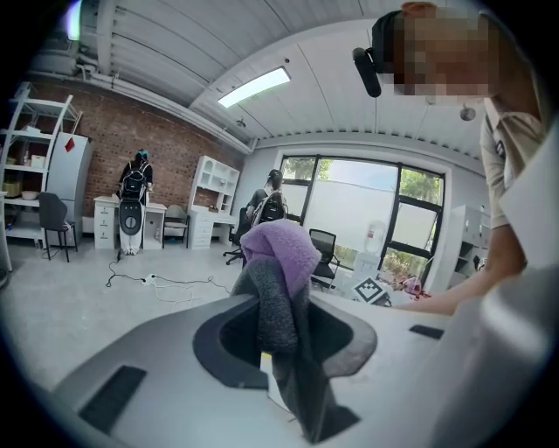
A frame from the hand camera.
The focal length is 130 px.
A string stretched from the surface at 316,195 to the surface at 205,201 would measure 2.62 m.
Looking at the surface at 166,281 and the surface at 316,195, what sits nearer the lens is the surface at 166,281.
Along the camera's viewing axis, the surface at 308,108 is 1.75 m out.
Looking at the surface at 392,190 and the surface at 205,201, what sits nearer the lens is the surface at 392,190.
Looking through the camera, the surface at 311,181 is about 2.79 m away.
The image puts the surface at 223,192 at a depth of 2.99 m.
